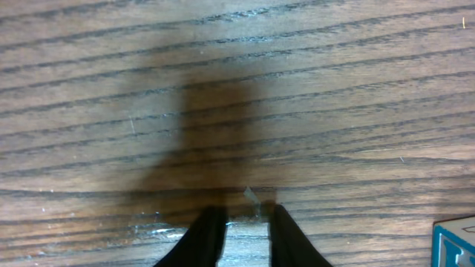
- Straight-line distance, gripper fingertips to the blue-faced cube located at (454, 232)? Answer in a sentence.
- The distance separating the blue-faced cube located at (454, 232) from the fingertips is 0.093 metres.
